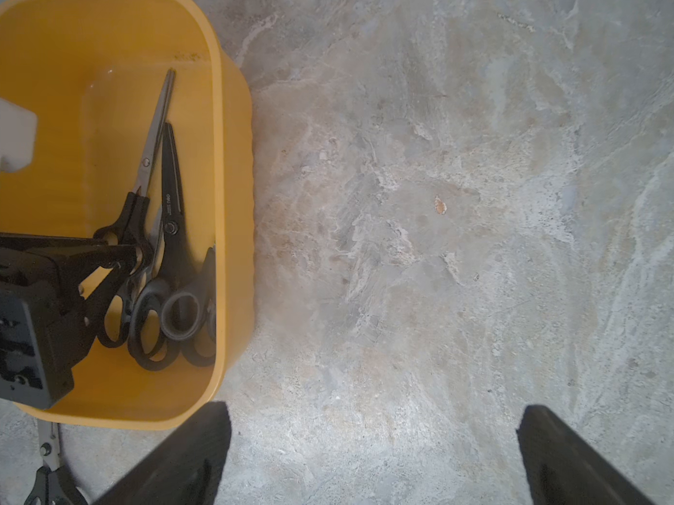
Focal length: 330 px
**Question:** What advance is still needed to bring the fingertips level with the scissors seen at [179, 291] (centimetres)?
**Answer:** 14.1

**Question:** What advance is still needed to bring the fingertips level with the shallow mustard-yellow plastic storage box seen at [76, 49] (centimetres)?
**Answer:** 19.4

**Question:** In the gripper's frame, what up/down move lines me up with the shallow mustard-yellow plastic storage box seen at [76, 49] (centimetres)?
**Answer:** 9.4 up

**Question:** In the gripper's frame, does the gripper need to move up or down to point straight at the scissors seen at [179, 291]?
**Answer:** down

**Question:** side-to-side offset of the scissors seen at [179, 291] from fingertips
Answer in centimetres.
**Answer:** 15.0 to the left

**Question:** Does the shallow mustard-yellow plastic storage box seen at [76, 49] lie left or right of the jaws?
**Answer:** left

